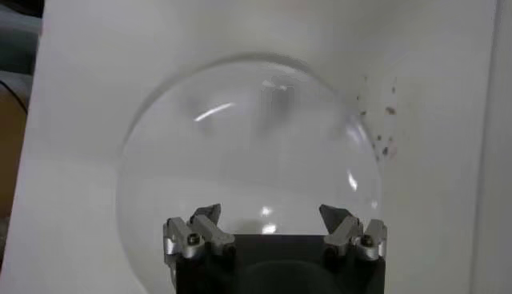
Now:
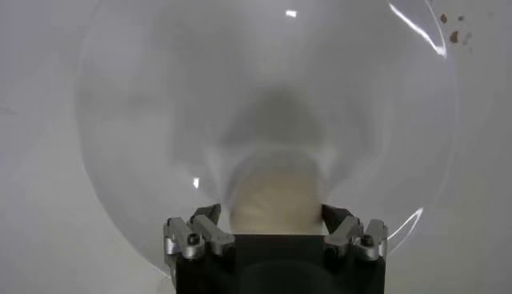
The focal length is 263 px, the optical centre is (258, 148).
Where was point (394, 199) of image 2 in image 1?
hidden
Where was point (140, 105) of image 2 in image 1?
[159, 177]
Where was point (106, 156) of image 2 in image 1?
[129, 213]
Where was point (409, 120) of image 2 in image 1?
[350, 205]
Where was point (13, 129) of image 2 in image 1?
[61, 184]
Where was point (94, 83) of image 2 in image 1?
[130, 161]
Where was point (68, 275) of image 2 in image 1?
out of view
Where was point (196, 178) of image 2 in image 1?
hidden
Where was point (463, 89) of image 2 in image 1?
[390, 187]
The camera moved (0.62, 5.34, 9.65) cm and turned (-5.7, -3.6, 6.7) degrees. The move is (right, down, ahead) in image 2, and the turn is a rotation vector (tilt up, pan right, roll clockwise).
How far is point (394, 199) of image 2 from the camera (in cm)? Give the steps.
Same point in image 1: hidden, so can't triangulate
Depth: about 25.3 cm
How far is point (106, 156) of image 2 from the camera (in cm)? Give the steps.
Same point in image 1: (129, 213)
Lens distortion: small
Corrected for the turn = (129, 213) rotated by (5.7, 3.6, -6.7) degrees = (158, 197)
Parallax in x = 158 - 106 = 52 px
Pixels from centre = 158 - 258 = -100 px
Depth = (focal length * move right - pixels from centre * move ahead) / parallax = (263 * 0.62 - (-100) * 9.65) / 52 = (163.06 - (-965)) / 52 = 1128.06 / 52 = 21.7 cm
